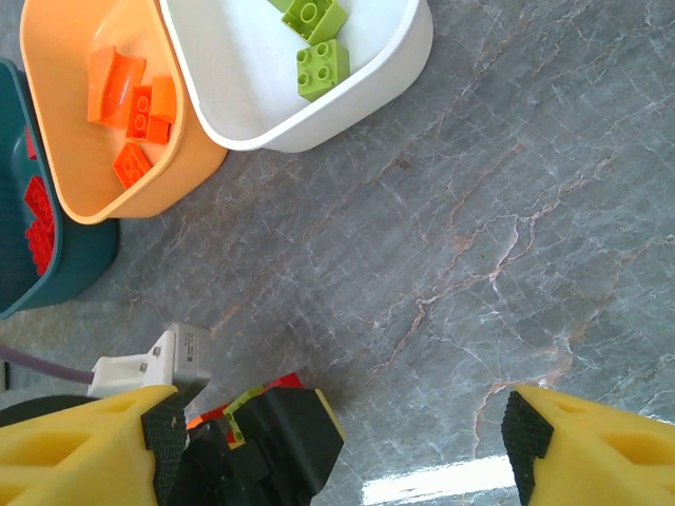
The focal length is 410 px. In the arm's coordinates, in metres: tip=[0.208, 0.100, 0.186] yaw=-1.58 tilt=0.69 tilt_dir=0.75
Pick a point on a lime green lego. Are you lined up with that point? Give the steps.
Lime green lego: at (317, 20)
Where the gripper would land, going straight down: (489, 314)
Gap right in the image ~ -0.104 m
Gap up in the image ~ 0.196 m
Image right, in the arm's axes = (cos(yaw), sin(yaw)) = (cos(-1.58), sin(-1.58)) = (-0.009, -1.000)
Image up, in the arm's axes = (-sin(yaw), cos(yaw)) = (1.000, -0.009)
Move = gap right * image right + gap up * image up = -0.104 * (-0.009, -1.000) + 0.196 * (1.000, -0.009) = (0.197, 0.102) m
New position = tip + move = (0.208, 0.100) + (0.197, 0.102) = (0.405, 0.202) m
Length of the move = sqrt(0.197**2 + 0.102**2) = 0.222 m
Lined up (within 0.02 m)? 0.222 >= 0.02, so no
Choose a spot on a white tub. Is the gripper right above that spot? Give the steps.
White tub: at (235, 46)
Where the gripper would land, going straight down: (489, 314)
Gap right in the image ~ -0.193 m
Gap up in the image ~ 0.208 m
Image right, in the arm's axes = (cos(yaw), sin(yaw)) = (cos(-1.58), sin(-1.58)) = (-0.009, -1.000)
Image up, in the arm's axes = (-sin(yaw), cos(yaw)) = (1.000, -0.009)
Move = gap right * image right + gap up * image up = -0.193 * (-0.009, -1.000) + 0.208 * (1.000, -0.009) = (0.210, 0.191) m
New position = tip + move = (0.208, 0.100) + (0.210, 0.191) = (0.418, 0.291) m
Length of the move = sqrt(0.210**2 + 0.191**2) = 0.284 m
Lined up (within 0.02 m)? 0.284 >= 0.02, so no
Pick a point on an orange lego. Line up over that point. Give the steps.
Orange lego: at (132, 163)
Where the gripper would land, going straight down: (489, 314)
Gap right in the image ~ -0.308 m
Gap up in the image ~ 0.122 m
Image right, in the arm's axes = (cos(yaw), sin(yaw)) = (cos(-1.58), sin(-1.58)) = (-0.009, -1.000)
Image up, in the arm's axes = (-sin(yaw), cos(yaw)) = (1.000, -0.009)
Move = gap right * image right + gap up * image up = -0.308 * (-0.009, -1.000) + 0.122 * (1.000, -0.009) = (0.125, 0.307) m
New position = tip + move = (0.208, 0.100) + (0.125, 0.307) = (0.333, 0.407) m
Length of the move = sqrt(0.125**2 + 0.307**2) = 0.331 m
Lined up already (within 0.02 m)? 0.331 >= 0.02, so no
